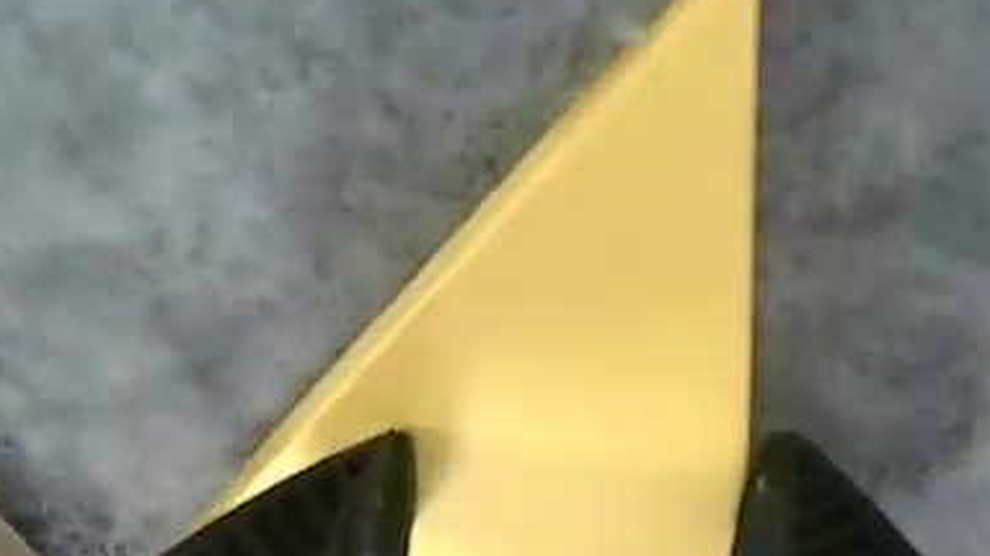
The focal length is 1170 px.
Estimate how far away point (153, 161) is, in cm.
11.5
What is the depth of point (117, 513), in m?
0.133
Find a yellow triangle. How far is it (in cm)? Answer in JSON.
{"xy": [562, 363], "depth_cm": 11.3}
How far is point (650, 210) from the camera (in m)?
0.107
